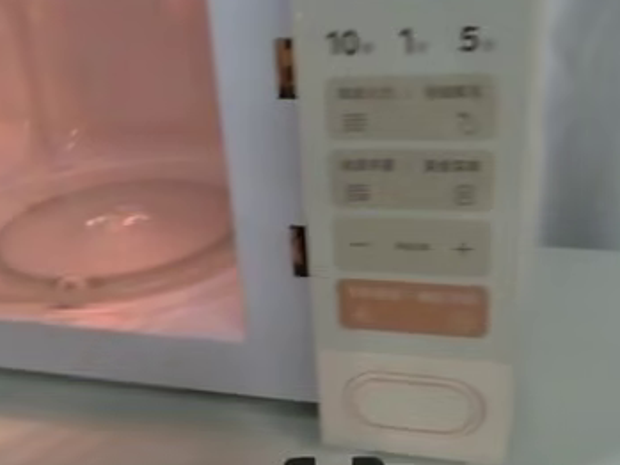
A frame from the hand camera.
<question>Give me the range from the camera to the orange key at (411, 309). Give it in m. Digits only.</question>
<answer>0.273</answer>
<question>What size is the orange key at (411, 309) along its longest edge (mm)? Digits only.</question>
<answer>58</answer>
